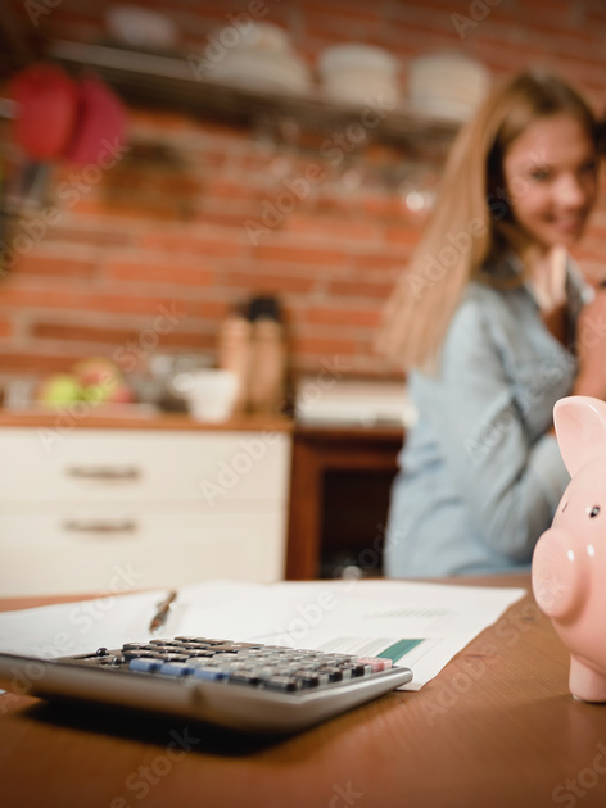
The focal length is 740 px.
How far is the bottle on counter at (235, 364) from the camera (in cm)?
208.8
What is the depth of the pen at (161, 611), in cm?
58.4
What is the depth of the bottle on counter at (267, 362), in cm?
213.7
